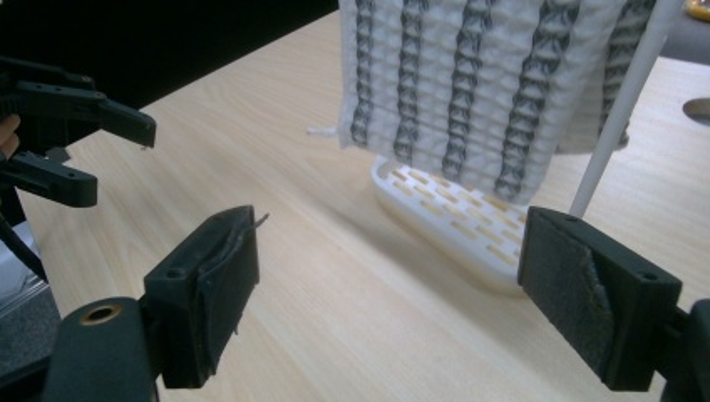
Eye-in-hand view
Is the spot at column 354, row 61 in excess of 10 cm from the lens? Yes
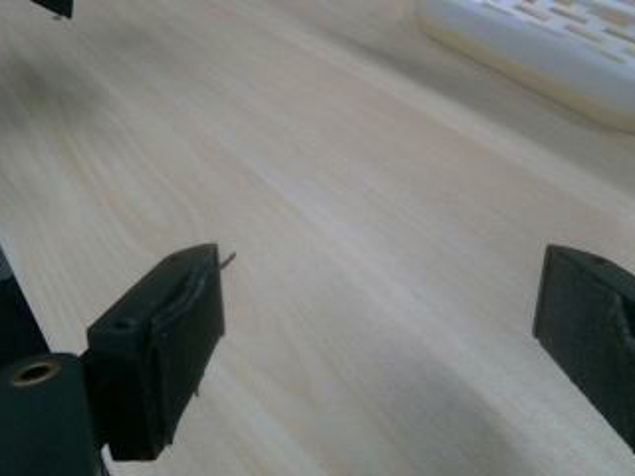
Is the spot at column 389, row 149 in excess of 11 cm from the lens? Yes
